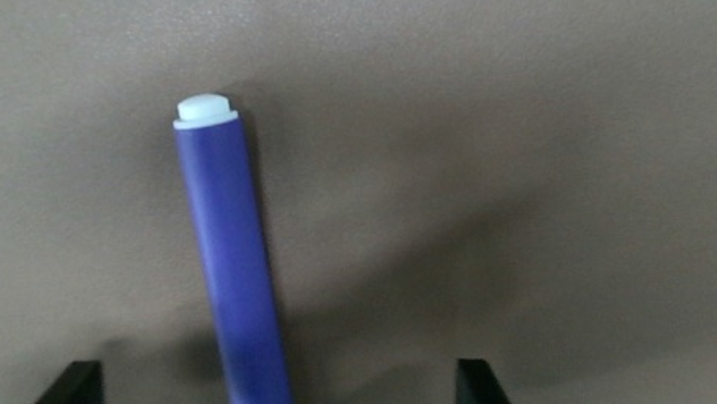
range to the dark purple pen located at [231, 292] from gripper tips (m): 0.04
